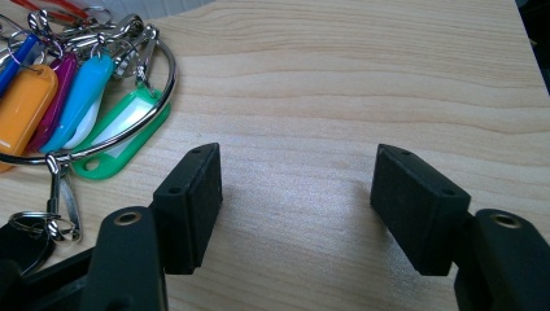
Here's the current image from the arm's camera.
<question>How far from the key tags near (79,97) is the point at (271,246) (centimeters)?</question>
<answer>About 9.8 cm.</answer>
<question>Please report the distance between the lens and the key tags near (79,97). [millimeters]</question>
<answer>About 115 mm.</answer>
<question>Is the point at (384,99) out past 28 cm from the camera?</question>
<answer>No.</answer>
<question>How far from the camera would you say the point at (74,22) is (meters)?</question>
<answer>About 0.141 m.</answer>
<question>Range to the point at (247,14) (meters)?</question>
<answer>About 0.160 m.</answer>
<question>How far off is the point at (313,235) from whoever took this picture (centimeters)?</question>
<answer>About 10.1 cm.</answer>
